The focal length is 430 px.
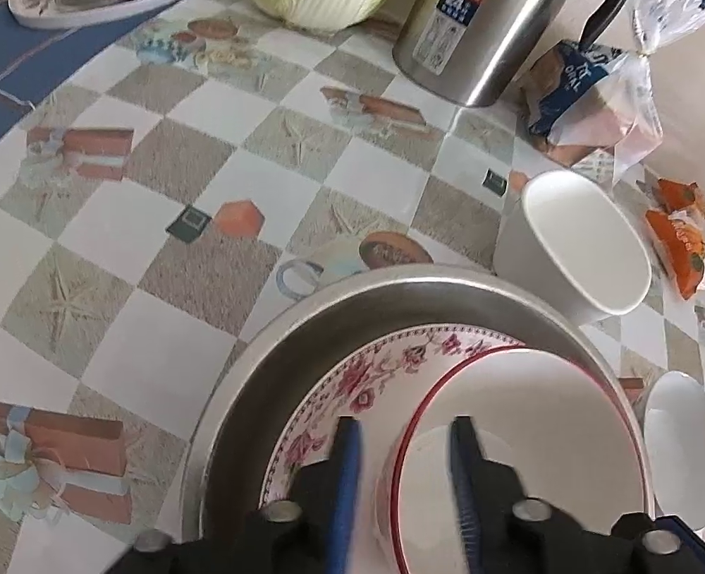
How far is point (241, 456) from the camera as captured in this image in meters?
0.141

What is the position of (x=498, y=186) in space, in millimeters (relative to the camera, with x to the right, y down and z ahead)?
(121, -87, 345)

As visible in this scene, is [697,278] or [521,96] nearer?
[697,278]

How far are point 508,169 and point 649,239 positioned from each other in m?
0.195

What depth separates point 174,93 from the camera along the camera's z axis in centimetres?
29.8

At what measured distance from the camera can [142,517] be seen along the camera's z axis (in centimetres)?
16.6

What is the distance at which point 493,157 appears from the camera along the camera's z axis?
14.33 inches

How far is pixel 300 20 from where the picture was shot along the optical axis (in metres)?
0.363

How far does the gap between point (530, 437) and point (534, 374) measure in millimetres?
27

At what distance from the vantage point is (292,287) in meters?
0.248

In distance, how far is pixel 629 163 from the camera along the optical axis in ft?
1.193

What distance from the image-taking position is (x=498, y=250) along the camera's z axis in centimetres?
29.1

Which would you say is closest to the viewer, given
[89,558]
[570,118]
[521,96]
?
[89,558]

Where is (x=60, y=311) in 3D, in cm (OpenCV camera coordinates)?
(-16.3, 1.0, 20.0)

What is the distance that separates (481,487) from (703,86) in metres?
0.582

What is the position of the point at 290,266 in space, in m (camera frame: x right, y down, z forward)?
(-0.037, -0.012, 0.254)

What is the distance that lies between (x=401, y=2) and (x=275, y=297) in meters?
0.416

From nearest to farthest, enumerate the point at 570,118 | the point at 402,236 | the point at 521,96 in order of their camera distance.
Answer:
the point at 402,236 → the point at 570,118 → the point at 521,96

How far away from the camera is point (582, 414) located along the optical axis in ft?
0.495

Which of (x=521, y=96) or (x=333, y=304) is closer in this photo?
(x=333, y=304)

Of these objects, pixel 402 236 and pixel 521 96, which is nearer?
pixel 402 236

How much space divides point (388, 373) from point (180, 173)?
0.622ft

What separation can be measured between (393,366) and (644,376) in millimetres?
253
